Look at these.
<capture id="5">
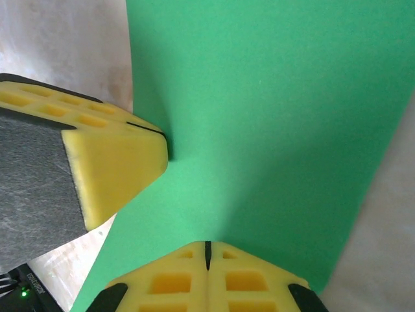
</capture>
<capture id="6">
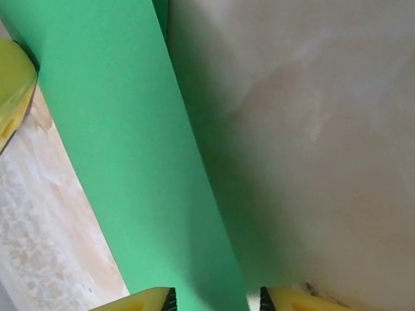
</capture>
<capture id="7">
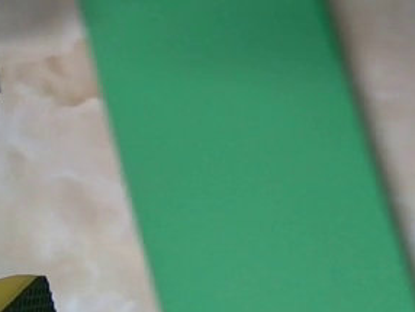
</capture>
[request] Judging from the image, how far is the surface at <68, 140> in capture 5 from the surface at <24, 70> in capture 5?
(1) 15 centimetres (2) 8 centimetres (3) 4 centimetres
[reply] 1
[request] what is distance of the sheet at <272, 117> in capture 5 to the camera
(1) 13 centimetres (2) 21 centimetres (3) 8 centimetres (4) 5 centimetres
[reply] 3
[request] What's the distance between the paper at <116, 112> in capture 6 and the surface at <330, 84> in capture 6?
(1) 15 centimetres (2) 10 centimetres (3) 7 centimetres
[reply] 3
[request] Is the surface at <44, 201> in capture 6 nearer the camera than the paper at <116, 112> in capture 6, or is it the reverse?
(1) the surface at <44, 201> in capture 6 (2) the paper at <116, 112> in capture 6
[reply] 2
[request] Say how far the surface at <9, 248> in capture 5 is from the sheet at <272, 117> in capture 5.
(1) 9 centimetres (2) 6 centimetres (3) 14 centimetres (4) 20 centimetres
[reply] 1
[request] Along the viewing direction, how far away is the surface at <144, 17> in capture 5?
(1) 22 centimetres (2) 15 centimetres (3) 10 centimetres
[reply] 3
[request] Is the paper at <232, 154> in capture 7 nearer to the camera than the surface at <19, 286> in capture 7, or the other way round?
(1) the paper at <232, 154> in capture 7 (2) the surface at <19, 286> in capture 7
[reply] 2
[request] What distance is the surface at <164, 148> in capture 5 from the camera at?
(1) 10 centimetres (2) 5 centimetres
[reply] 1
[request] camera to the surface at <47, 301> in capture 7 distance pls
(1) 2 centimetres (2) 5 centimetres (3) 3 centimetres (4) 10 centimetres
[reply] 4
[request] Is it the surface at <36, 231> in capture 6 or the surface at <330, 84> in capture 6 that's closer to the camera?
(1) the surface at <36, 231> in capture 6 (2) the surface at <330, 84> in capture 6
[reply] 2
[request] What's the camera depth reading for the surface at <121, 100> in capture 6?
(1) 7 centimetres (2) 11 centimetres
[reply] 2
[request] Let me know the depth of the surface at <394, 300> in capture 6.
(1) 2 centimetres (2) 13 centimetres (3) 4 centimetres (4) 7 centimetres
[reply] 4
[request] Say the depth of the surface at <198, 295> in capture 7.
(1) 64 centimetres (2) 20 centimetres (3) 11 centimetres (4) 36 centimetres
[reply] 2
